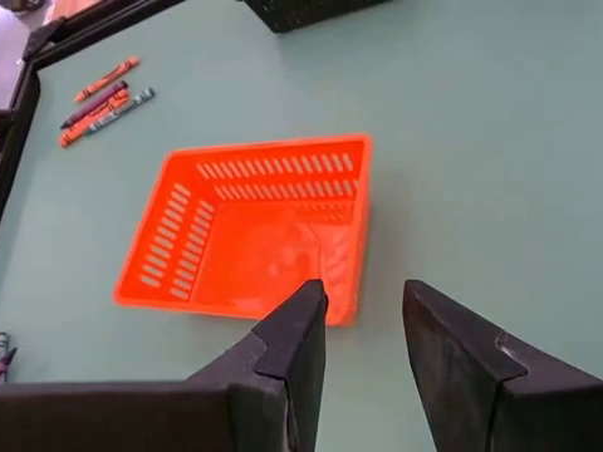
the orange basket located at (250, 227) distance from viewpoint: 309 millimeters.
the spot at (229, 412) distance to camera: 36 millimeters.
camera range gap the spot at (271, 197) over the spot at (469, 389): 238 millimeters.
